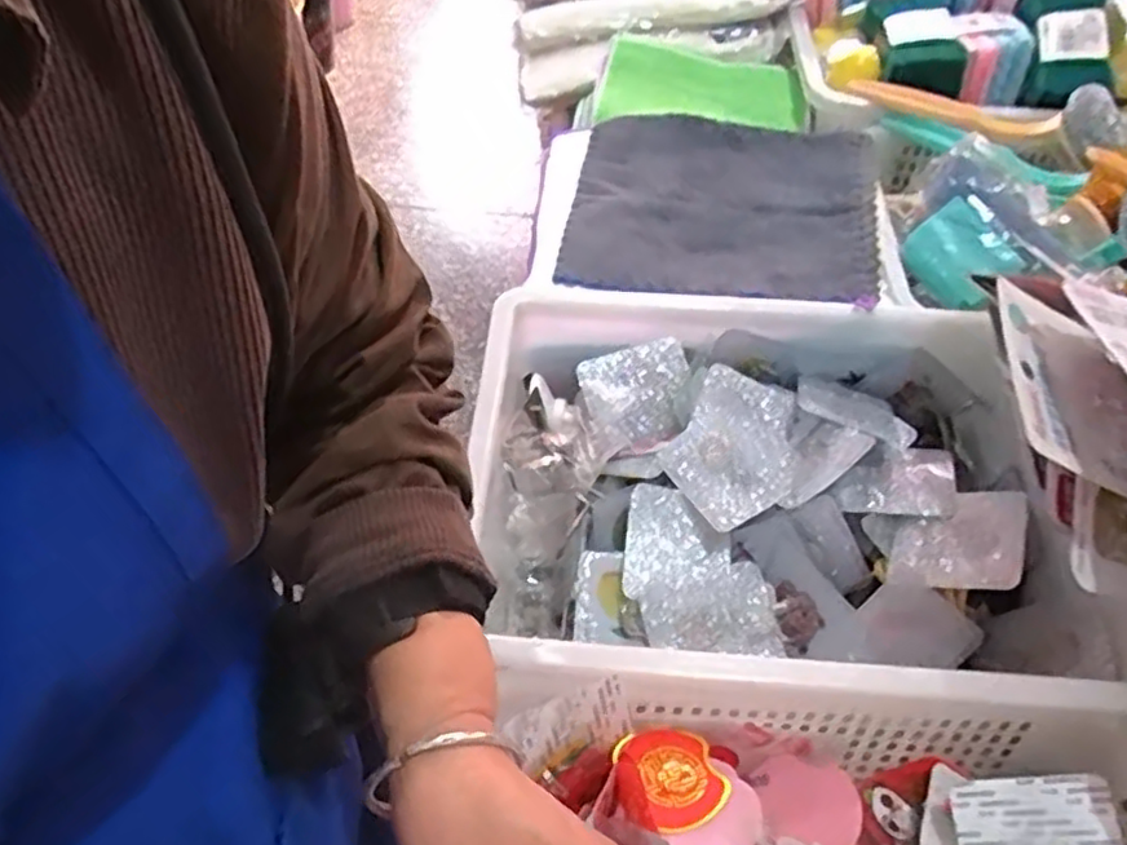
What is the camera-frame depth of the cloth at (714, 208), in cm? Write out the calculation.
Opposite edges: (570, 206), (875, 223)
Actual size parallel to the image plane ≈ 27.0 cm
Size in pixels = √((875 - 570)² + (223 - 206)²) = 305 px
Focal length ≈ 810 px
Depth = focal length × actual size / size in pixels = 810 × 27.0 / 305 = 71.7 cm
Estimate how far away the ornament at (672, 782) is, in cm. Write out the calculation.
Opposite edges: (613, 783), (731, 783)
Actual size parallel to the image plane ≈ 6.6 cm
Size in pixels = 731 - 613 = 118 px
Depth = focal length × actual size / size in pixels = 810 × 6.6 / 118 = 45.3 cm
